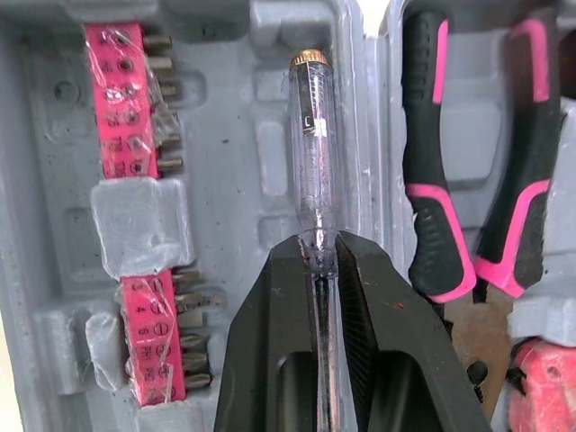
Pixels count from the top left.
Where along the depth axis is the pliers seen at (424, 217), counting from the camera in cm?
12
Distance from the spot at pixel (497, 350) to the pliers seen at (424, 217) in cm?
6
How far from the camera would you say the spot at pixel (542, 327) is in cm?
14
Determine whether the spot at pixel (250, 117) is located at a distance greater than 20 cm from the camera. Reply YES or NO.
NO
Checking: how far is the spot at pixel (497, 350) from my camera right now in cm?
13
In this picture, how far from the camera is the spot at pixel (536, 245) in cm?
13
